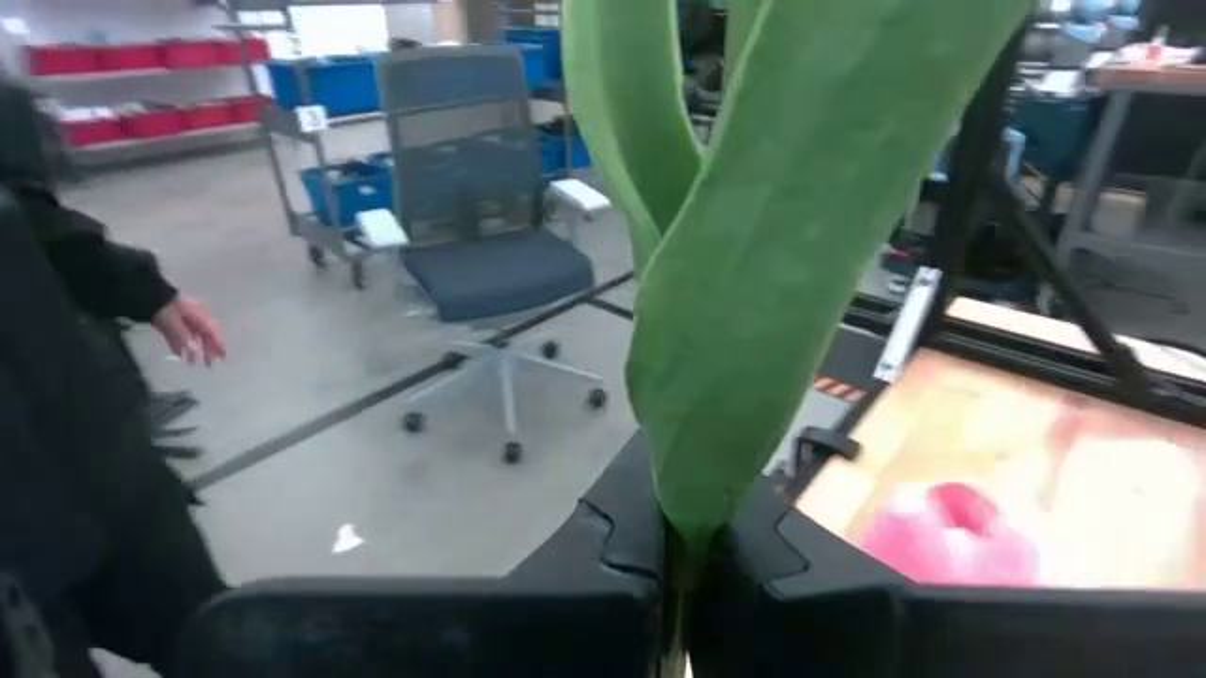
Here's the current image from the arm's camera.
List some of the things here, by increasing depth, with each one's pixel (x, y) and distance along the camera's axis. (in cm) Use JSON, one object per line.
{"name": "wooden workbench", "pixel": [1110, 494], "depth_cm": 55.6}
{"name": "gray office chair", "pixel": [464, 140], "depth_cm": 193.3}
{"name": "blue plastic bin", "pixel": [345, 85], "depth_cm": 256.4}
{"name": "metal rolling cart", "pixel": [326, 234], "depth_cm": 290.5}
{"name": "blue plastic bin", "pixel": [360, 185], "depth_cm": 292.0}
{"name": "blue plastic bin", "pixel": [547, 38], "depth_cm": 341.6}
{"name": "red plastic bin", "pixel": [42, 59], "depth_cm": 355.2}
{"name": "blue plastic bin", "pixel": [553, 145], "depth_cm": 371.5}
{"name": "red plastic bin", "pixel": [115, 57], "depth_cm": 371.7}
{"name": "red plastic bin", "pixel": [78, 134], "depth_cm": 377.2}
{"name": "red plastic bin", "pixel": [179, 53], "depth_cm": 386.8}
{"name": "red plastic bin", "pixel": [155, 123], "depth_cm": 396.4}
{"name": "red plastic bin", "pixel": [215, 113], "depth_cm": 412.8}

